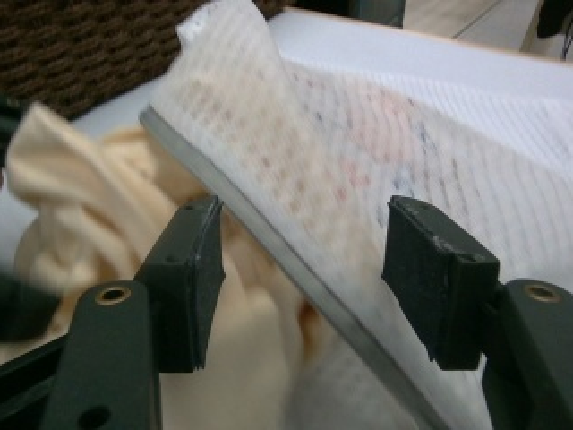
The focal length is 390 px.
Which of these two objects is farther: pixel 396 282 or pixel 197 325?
pixel 396 282

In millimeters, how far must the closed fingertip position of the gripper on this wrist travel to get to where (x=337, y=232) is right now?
9

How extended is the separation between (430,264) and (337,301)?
0.028 m

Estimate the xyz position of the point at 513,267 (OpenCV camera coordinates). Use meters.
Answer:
(0.101, 0.023, 0.173)

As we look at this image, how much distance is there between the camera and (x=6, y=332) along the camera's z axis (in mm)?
114

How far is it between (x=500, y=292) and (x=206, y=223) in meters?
0.062

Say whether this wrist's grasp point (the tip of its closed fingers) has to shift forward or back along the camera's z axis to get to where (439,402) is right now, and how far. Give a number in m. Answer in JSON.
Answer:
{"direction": "back", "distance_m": 0.021}

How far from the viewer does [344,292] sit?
10.0cm

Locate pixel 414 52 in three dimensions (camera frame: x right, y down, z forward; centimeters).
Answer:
(12.4, -15.8, 37.8)

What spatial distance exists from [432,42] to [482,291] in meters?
0.390

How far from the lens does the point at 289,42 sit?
0.413 meters

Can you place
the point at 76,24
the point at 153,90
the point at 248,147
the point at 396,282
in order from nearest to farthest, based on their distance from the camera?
the point at 396,282 < the point at 248,147 < the point at 76,24 < the point at 153,90

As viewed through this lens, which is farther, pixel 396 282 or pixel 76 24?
pixel 76 24

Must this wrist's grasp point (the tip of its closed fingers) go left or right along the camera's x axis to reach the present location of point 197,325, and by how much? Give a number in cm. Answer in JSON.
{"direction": "left", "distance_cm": 2.5}

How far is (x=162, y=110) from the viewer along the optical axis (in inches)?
5.26

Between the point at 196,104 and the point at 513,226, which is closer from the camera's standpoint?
the point at 196,104

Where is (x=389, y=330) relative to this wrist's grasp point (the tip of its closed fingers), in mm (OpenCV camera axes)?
(18, 22, -16)

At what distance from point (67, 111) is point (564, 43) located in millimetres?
1431

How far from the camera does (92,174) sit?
12.0 cm

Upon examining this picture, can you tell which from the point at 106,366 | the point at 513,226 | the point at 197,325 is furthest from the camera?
the point at 513,226

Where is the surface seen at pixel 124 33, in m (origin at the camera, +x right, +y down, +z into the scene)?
(-0.134, -0.150, 0.319)

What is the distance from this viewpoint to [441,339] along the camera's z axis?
0.078 metres

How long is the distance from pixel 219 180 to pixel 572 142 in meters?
0.260

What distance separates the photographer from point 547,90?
31.0 cm

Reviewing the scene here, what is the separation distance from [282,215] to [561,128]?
26.1 cm

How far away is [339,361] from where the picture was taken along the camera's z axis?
0.520 ft

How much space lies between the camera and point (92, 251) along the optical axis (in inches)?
4.60
